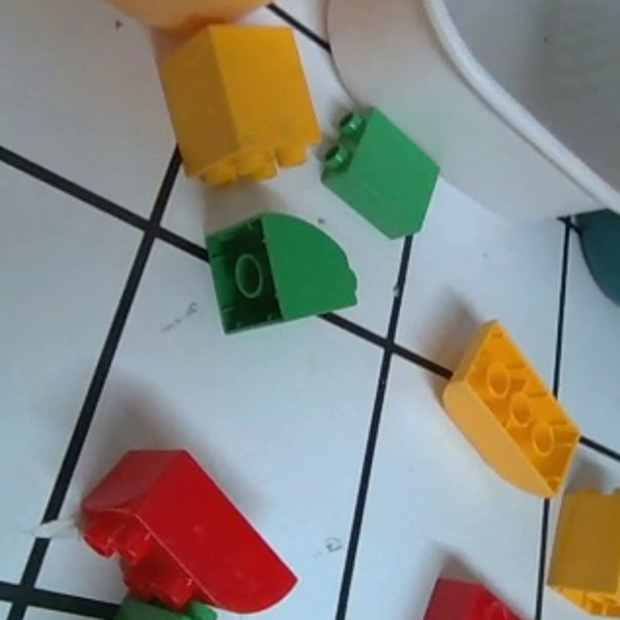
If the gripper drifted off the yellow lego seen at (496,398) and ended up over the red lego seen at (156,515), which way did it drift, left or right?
Left
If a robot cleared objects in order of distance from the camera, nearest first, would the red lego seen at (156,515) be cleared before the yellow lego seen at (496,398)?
Yes
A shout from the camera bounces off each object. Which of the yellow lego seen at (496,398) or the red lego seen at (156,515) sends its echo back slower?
The yellow lego
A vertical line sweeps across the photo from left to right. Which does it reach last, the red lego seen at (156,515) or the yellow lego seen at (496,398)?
The yellow lego
